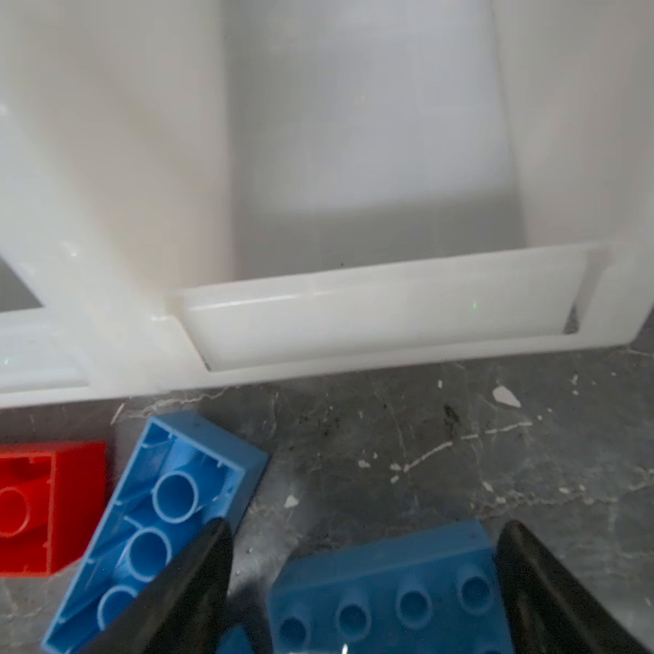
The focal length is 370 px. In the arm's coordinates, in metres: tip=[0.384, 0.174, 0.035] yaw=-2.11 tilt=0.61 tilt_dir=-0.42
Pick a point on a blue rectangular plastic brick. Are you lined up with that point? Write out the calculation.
Blue rectangular plastic brick: at (409, 593)
Where the gripper would land if lowered straight down: (370, 504)
Offset right in the image ≈ 0.012 m
Offset up in the image ≈ -0.012 m
Image right, in the arm's axes = (cos(yaw), sin(yaw)) = (cos(-2.11), sin(-2.11)) = (-0.513, -0.858)
Image up, in the arm's axes = (-sin(yaw), cos(yaw)) = (0.858, -0.513)
Move = offset right * image right + offset up * image up = 0.012 * (-0.513, -0.858) + (-0.012) * (0.858, -0.513) = (-0.016, -0.004) m
New position = tip + move = (0.384, 0.174) + (-0.016, -0.004) = (0.368, 0.170) m
Distance to move = sqrt((-0.016)^2 + (-0.004)^2) = 0.016 m
Lined up (within 0.02 m)? 0.016 < 0.02, so yes
